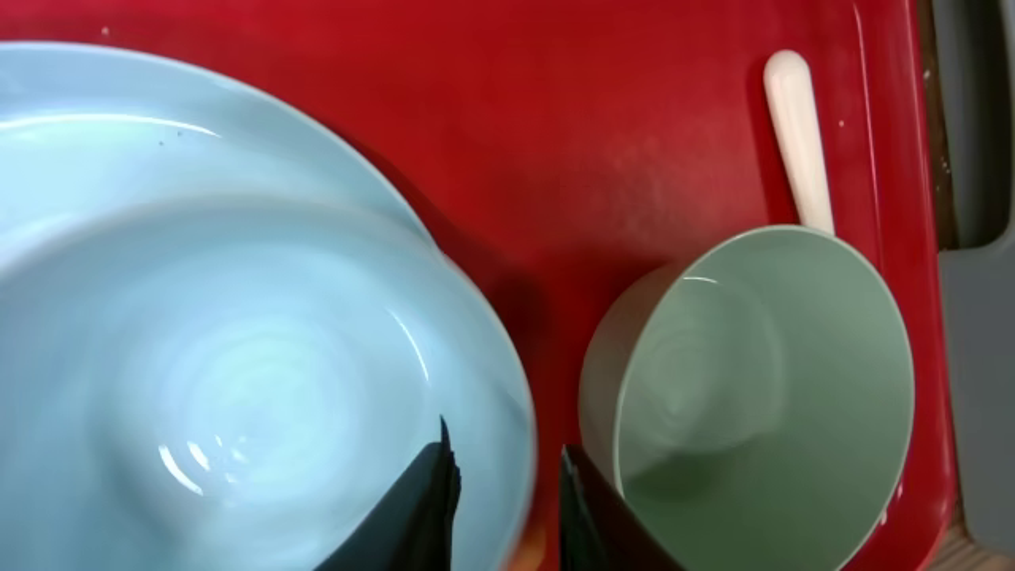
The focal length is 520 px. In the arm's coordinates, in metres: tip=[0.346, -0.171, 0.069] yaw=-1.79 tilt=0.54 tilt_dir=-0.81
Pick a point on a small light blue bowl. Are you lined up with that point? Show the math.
Small light blue bowl: at (240, 398)
Spot straight below the gripper: (440, 397)
Gap right in the image ≈ -0.055 m
Gap up in the image ≈ 0.000 m
Image right, in the arm's axes = (cos(yaw), sin(yaw)) = (cos(-1.79), sin(-1.79)) = (-0.217, -0.976)
Image up, in the arm's axes = (-sin(yaw), cos(yaw)) = (0.976, -0.217)
Move = gap right · image right + gap up · image up = -0.055 · (-0.217, -0.976) + 0.000 · (0.976, -0.217) = (0.012, 0.054) m
Goal = tip + move = (0.346, -0.171) + (0.012, 0.054) = (0.358, -0.117) m
Length of the move = √(0.012² + 0.054²) = 0.055 m
Lined up (within 0.02 m)? 0.055 ≥ 0.02, so no
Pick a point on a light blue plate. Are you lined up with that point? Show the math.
Light blue plate: at (176, 95)
Spot straight below the gripper: (440, 397)
Gap right in the image ≈ -0.067 m
Gap up in the image ≈ 0.079 m
Image right, in the arm's axes = (cos(yaw), sin(yaw)) = (cos(-1.79), sin(-1.79)) = (-0.217, -0.976)
Image up, in the arm's axes = (-sin(yaw), cos(yaw)) = (0.976, -0.217)
Move = gap right · image right + gap up · image up = -0.067 · (-0.217, -0.976) + 0.079 · (0.976, -0.217) = (0.092, 0.048) m
Goal = tip + move = (0.346, -0.171) + (0.092, 0.048) = (0.438, -0.123) m
Length of the move = √(0.092² + 0.048²) = 0.104 m
Lined up (within 0.02 m)? 0.104 ≥ 0.02, so no
